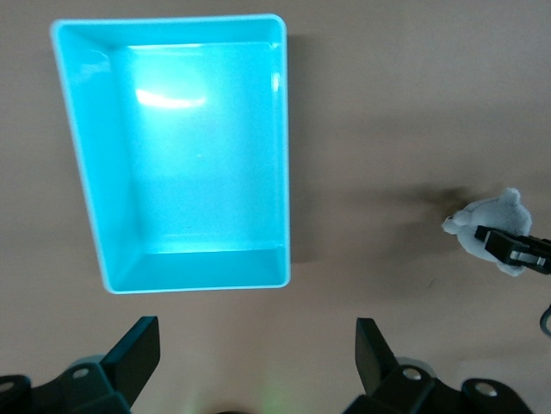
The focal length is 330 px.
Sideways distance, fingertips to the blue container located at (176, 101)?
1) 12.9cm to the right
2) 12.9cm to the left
2)
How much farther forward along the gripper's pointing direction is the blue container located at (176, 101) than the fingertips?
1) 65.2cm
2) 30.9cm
2)
